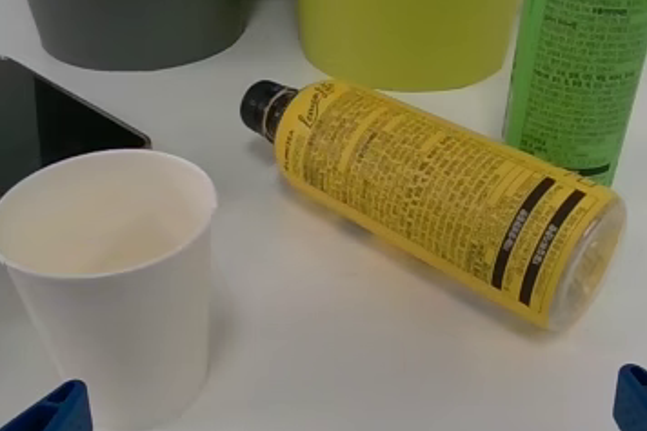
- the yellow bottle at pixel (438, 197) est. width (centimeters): 6.3
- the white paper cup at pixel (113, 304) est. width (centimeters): 6.5
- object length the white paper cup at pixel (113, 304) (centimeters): 9.8
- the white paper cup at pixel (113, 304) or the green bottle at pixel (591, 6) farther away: green bottle
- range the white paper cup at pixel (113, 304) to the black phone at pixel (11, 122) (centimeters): 20.8
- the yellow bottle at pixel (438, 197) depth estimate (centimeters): 29.6
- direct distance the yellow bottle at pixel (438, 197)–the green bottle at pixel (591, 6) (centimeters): 11.2
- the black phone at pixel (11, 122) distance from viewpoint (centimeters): 37.7
